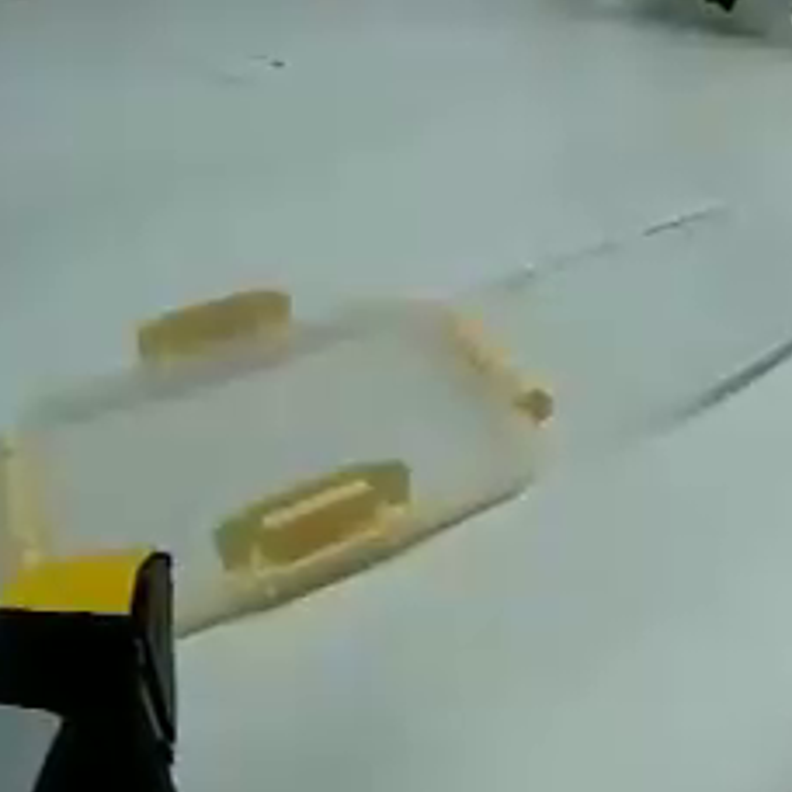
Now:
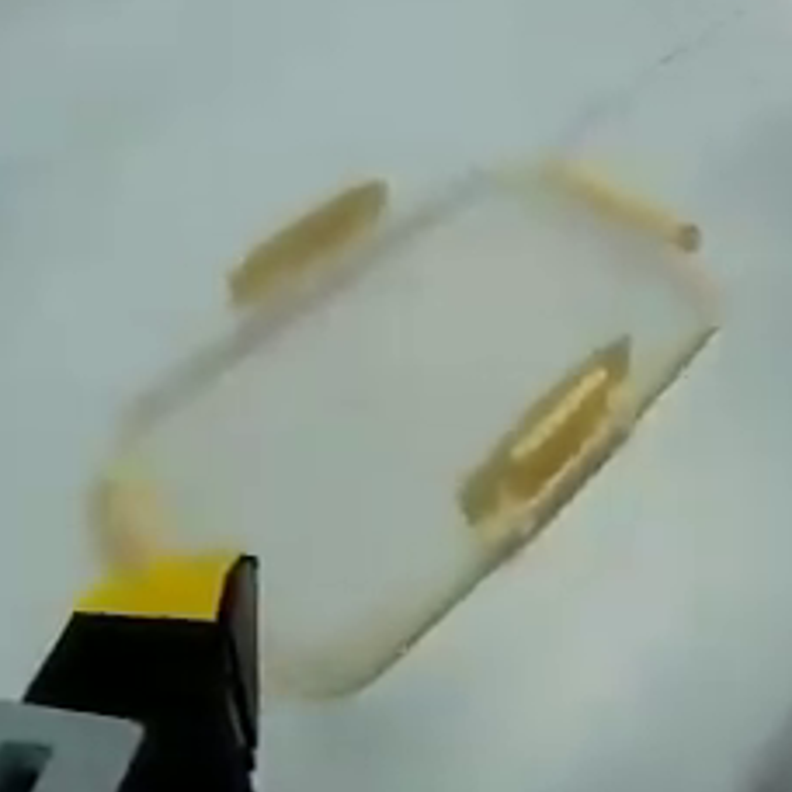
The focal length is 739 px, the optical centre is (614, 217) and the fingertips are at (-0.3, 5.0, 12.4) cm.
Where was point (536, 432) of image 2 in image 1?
[287, 511]
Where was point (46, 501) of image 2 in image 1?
out of view
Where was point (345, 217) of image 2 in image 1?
[250, 313]
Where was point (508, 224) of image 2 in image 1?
[388, 357]
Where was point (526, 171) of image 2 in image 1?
[423, 316]
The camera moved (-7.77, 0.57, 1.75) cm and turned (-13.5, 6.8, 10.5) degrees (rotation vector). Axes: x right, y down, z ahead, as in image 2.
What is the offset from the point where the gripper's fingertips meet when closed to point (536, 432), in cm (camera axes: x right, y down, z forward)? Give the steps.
In image 1: (287, 511)
Lens distortion: too large to triangulate
Depth ≈ 15.4 cm
Right of the camera = (x - centre x) × depth / focal length = (536 - 614) × 15.4 / 739 = -1.6 cm
Down from the camera = (y - centre y) × depth / focal length = (432 - 217) × 15.4 / 739 = 4.5 cm
From the fingertips = (right, down, depth) - fingertips = (-1.6, 4.5, 15.4) - (-0.3, 5.0, 12.4) = (-1.3, -0.5, 3.0) cm
Is that point where the fingertips would close? no
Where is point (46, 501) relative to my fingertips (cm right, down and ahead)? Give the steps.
In image 1: out of view, so can't triangulate
Depth ≈ 14.8 cm
Right of the camera ≈ -15.8 cm
Down from the camera ≈ 7.9 cm
From the fingertips = (right, down, depth) - fingertips = (-15.8, 7.9, 14.8) - (-0.3, 5.0, 12.4) = (-15.5, 2.9, 2.4) cm
Is that point where the fingertips would close? no
